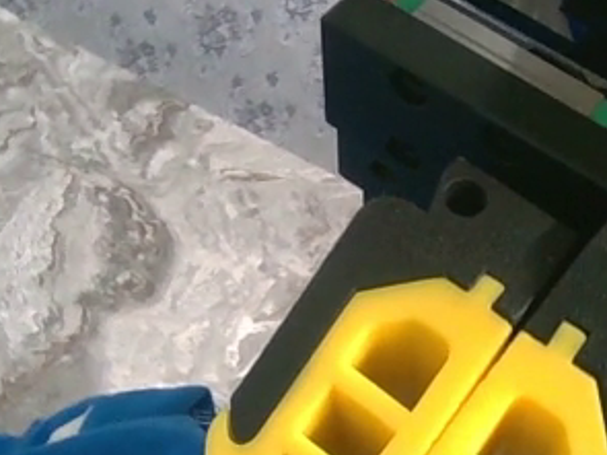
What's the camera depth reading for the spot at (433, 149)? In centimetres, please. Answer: 12.4
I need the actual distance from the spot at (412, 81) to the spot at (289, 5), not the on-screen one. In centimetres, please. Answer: 59.8
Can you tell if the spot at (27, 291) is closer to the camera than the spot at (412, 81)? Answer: No.
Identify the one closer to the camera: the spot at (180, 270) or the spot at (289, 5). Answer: spot at (180, 270)
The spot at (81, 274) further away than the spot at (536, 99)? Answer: Yes.
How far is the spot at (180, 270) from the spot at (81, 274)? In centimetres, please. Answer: 6.4
